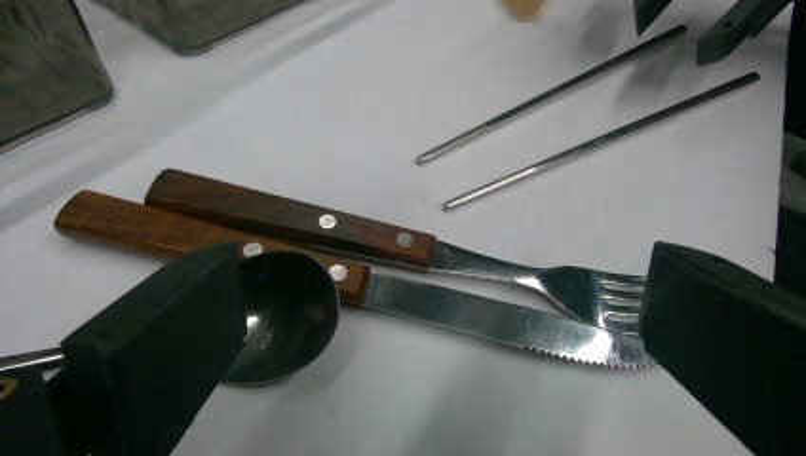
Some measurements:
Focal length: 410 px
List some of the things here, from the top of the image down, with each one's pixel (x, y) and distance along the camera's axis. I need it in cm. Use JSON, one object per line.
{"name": "dark transparent plastic container", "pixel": [52, 73], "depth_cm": 14.6}
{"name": "metal chopstick", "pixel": [459, 141], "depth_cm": 18.6}
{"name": "knife with wooden handle", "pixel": [92, 215], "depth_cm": 12.5}
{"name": "fork with wooden handle", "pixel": [592, 297], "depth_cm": 14.4}
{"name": "metal spoon", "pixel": [291, 301], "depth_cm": 11.7}

